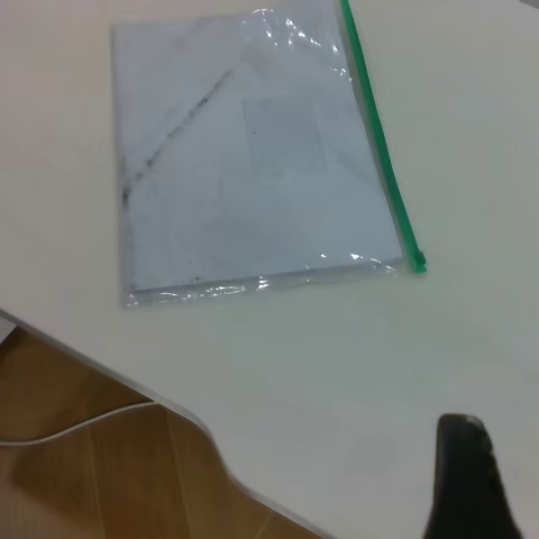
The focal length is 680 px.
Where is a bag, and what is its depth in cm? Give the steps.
Position in the image: (252, 168)
Opposite edges: (117, 166), (365, 131)
Apparent size = √((365 − 117)² + (166 − 131)²) = 250 px
Real size ≈ 21.9 cm
Distance from the camera = focal length × real size ÷ apparent size = 680 × 21.9 ÷ 250 = 59.6 cm
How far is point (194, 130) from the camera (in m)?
0.61
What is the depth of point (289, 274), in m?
0.54
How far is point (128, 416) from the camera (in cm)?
130.4
